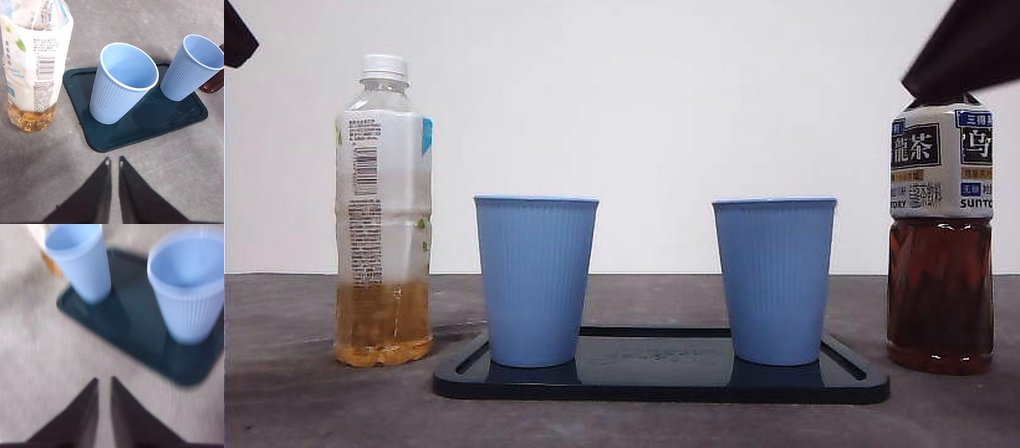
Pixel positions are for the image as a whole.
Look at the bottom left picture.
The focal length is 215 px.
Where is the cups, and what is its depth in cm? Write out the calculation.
Pixel: (79, 259)
Edges: (56, 264), (107, 255)
Size in the image = sqrt((107 - 56)^2 + (264 - 255)^2) = 52 px
Physical size ≈ 7.2 cm
Depth = focal length * physical size / size in the image = 215 * 7.2 / 52 = 29.8 cm
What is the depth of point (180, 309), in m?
0.216
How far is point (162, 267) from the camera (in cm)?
24.3
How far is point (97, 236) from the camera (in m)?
0.268
